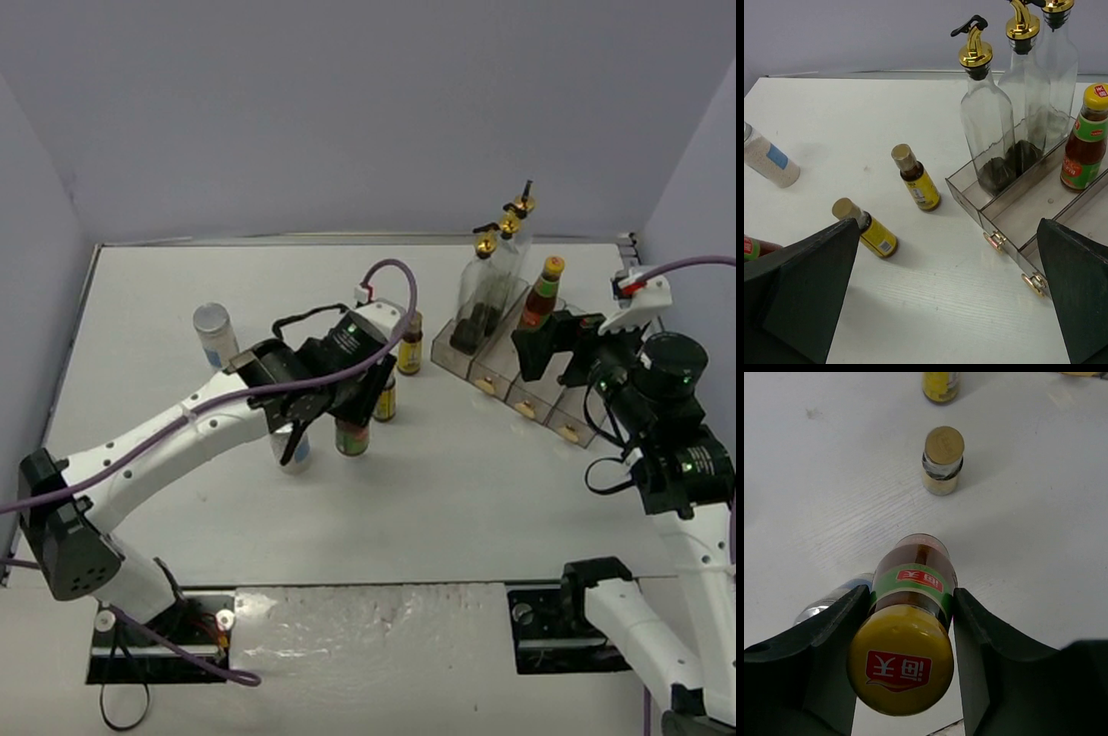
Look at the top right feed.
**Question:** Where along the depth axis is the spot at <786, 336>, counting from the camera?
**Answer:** Maybe 8.9 centimetres.

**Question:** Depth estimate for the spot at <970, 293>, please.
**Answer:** It's about 43.0 centimetres away.

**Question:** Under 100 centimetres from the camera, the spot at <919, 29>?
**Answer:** Yes

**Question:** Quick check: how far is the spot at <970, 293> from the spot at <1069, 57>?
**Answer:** I get 34.5 centimetres.

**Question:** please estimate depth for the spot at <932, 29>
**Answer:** The camera is 62.5 centimetres from the spot at <932, 29>.

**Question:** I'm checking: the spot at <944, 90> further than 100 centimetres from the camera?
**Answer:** No

